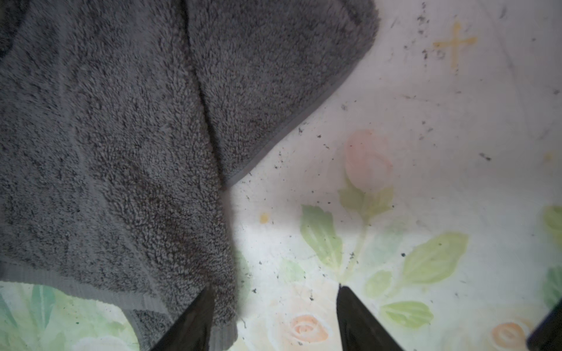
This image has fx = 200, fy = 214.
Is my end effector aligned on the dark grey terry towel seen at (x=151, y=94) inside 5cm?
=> no
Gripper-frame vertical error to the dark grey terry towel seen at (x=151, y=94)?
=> up: 8.0cm
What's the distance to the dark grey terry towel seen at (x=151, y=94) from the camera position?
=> 12.5cm
